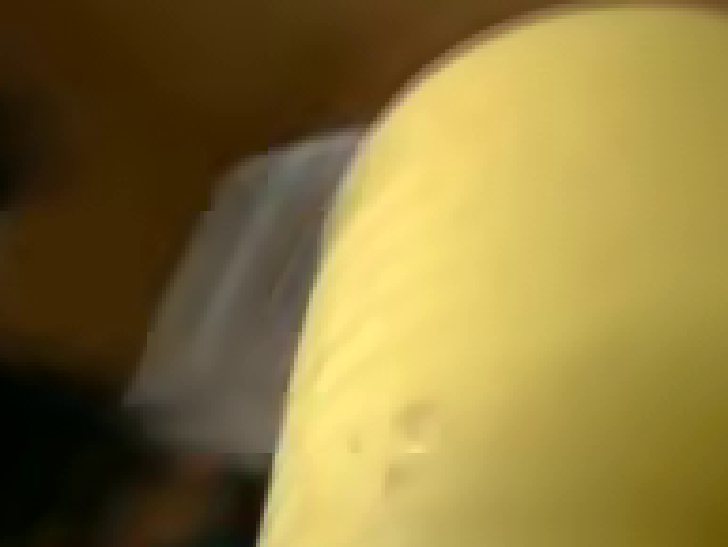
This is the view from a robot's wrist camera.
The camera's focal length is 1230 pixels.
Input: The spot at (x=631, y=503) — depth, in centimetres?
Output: 7.8 cm
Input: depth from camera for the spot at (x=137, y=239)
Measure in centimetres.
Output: 107.2 cm
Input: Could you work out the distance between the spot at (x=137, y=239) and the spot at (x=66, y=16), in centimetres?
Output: 17.9 cm
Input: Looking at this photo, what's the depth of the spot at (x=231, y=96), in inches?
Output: 44.3 in
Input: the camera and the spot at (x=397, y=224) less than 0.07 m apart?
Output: nope
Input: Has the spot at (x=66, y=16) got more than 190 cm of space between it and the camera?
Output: nope
